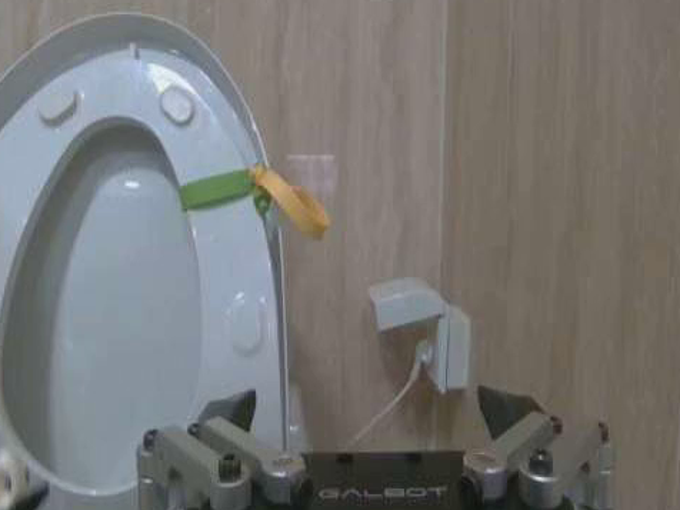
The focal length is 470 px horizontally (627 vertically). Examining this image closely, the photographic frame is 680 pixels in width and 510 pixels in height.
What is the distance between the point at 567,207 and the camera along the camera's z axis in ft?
1.601

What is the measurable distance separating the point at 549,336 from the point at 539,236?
0.090m

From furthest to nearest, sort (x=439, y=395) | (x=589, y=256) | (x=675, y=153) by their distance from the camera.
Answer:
(x=439, y=395) > (x=589, y=256) > (x=675, y=153)

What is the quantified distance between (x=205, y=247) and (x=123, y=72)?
0.648 ft

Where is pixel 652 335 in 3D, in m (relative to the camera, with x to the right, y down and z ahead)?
(0.254, 0.049, 0.366)

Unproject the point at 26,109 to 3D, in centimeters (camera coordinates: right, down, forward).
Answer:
(-35.1, -12.2, 52.5)

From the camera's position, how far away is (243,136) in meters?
0.538

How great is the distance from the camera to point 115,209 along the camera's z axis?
0.548 m

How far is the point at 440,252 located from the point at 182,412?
486mm

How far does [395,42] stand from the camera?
0.822 meters

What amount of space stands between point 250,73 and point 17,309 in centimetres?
45.8

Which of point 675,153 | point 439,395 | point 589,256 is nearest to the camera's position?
point 675,153

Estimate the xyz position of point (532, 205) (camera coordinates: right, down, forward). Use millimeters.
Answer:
(237, -46, 562)

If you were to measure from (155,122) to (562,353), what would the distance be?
0.490 m

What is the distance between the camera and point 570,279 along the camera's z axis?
47.8cm

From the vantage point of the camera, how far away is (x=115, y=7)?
2.594 ft

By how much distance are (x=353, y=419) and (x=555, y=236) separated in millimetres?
441

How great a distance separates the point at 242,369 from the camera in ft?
1.467

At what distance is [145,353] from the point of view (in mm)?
534

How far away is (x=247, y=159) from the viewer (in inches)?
20.63

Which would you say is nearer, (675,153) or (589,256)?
(675,153)

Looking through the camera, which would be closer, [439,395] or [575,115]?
[575,115]
